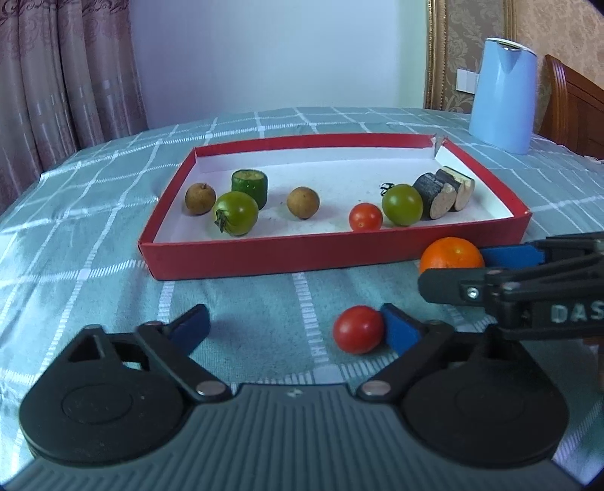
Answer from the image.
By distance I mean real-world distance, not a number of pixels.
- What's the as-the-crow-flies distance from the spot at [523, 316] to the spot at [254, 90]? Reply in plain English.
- approx 115.7 centimetres
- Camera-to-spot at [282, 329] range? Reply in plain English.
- Around 15.1 centimetres.
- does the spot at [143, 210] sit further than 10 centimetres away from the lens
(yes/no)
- Yes.
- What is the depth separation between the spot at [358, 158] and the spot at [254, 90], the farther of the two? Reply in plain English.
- About 69.1 centimetres further away.
